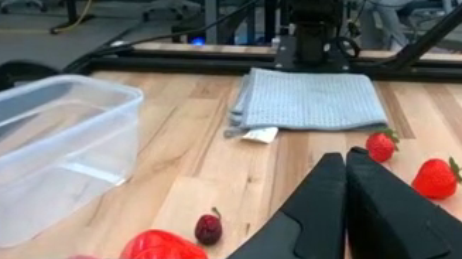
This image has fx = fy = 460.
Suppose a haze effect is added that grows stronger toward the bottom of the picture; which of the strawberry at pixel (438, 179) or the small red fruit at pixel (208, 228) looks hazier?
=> the small red fruit
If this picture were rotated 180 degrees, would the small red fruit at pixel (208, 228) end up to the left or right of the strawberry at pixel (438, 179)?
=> right
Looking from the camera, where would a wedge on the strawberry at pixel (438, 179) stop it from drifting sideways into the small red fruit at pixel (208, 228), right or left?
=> left
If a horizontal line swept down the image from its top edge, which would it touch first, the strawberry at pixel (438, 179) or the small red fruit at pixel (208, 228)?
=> the strawberry
